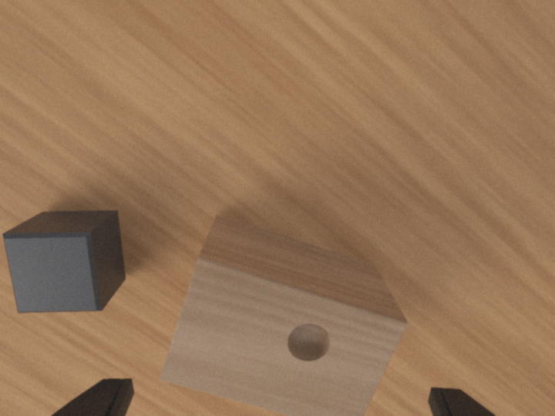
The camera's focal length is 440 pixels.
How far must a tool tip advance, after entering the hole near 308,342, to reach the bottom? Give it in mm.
About 6 mm
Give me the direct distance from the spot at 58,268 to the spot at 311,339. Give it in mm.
About 97 mm
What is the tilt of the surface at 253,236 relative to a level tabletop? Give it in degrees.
About 90°
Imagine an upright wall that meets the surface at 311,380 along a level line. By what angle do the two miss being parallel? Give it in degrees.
About 90°
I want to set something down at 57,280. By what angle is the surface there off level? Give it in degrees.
About 0°
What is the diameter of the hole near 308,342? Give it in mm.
About 15 mm
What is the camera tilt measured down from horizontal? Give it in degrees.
About 74°
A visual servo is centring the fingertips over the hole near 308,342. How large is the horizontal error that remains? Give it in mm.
About 10 mm
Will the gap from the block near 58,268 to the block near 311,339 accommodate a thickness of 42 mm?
No
